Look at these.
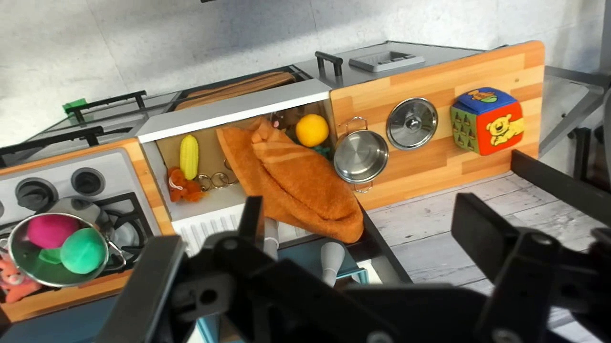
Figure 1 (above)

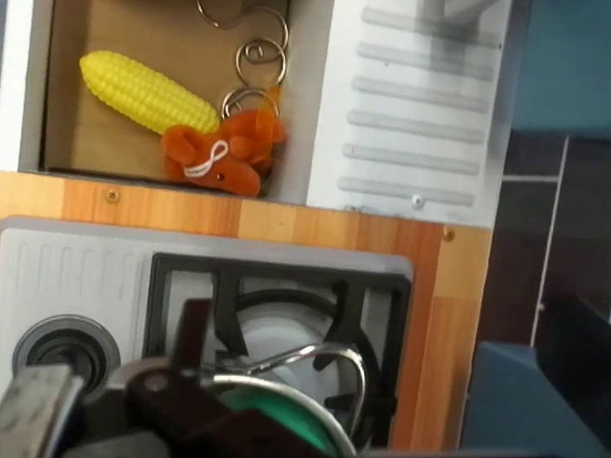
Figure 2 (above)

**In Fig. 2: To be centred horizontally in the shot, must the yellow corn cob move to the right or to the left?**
Right

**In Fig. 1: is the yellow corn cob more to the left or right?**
Left

